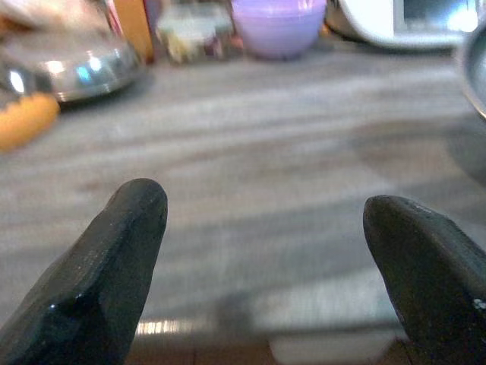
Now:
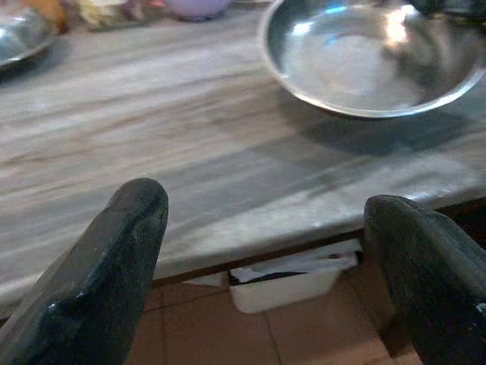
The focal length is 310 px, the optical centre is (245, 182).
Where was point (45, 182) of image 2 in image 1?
hidden
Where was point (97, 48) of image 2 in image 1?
[178, 81]
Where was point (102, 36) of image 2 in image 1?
[183, 70]
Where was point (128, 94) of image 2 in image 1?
[204, 129]
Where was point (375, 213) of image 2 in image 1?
on the gripper
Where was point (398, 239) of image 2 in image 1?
on the gripper
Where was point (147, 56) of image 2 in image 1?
[225, 93]
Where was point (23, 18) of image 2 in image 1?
[119, 51]
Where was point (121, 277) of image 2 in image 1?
on the gripper
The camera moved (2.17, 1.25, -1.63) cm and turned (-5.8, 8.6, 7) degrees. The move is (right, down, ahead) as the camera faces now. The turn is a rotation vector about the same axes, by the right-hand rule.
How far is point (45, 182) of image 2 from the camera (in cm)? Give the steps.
Match in image 1: hidden, so can't triangulate
Depth by eye: about 20.8 cm
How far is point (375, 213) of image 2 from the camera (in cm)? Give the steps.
Match in image 1: it moves with the camera, so can't triangulate
Depth by eye: about 9.6 cm
